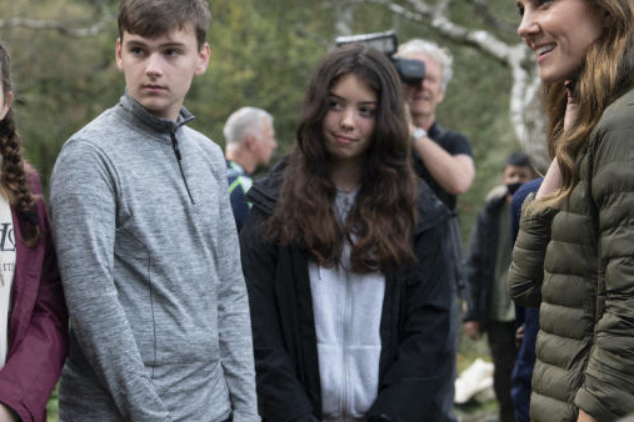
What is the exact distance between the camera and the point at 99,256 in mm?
3354

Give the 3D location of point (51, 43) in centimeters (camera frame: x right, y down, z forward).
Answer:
(-588, -373, 2512)

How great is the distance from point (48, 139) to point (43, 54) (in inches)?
105

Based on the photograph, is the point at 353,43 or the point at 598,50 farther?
the point at 353,43

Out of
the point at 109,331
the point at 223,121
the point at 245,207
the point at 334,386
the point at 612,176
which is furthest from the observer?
the point at 223,121

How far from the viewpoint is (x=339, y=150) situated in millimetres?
4168

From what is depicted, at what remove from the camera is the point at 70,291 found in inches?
132

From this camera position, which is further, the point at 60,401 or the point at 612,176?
the point at 60,401

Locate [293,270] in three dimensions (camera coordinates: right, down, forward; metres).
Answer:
(-0.08, 0.21, 4.04)

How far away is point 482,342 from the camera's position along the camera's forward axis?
15515 millimetres

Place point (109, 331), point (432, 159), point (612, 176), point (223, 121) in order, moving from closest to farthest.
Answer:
1. point (612, 176)
2. point (109, 331)
3. point (432, 159)
4. point (223, 121)

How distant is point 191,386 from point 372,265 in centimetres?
83

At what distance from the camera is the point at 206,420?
11.8ft

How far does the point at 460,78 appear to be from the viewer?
25597 millimetres

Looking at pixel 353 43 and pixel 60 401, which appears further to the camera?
pixel 353 43

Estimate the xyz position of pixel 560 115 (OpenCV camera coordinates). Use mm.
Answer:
(680, -267, 3184)

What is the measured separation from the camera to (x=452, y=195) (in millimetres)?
6061

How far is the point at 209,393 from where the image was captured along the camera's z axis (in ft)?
11.9

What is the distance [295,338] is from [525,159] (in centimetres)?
525

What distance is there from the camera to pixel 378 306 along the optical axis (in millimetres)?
4054

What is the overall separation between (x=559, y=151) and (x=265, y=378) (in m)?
1.54

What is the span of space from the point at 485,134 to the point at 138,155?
2126cm

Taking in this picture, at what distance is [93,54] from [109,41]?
887 millimetres
